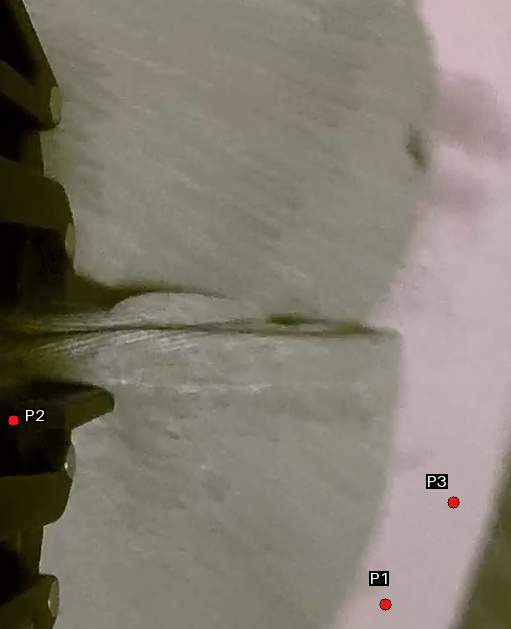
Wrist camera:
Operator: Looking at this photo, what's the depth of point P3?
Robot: Close to 45.3 cm.
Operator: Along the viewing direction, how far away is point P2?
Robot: Point P2 sits about 9.6 cm away.
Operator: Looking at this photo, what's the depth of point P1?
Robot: Maybe 43.5 cm.
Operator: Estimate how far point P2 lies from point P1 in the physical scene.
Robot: roughly 41.9 cm
